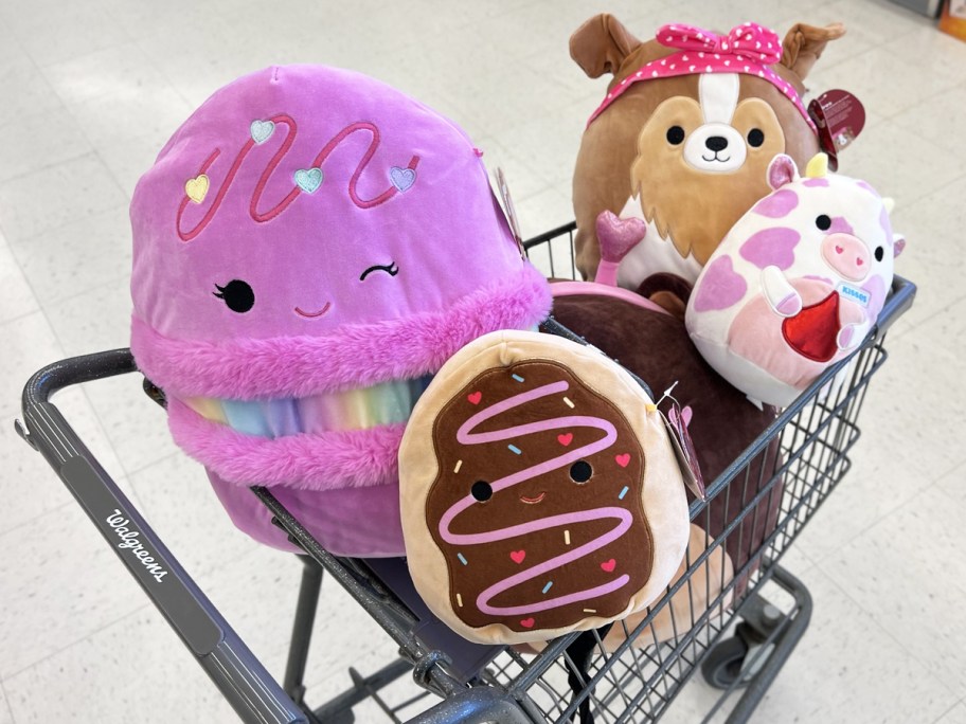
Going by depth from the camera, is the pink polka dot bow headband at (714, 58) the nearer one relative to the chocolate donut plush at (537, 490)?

no

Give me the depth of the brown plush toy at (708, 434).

about 127.1 centimetres

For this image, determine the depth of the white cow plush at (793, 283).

about 120.8 centimetres

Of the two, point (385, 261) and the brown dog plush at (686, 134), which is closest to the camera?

point (385, 261)

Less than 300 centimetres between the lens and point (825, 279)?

yes

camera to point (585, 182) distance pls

about 136.9 centimetres

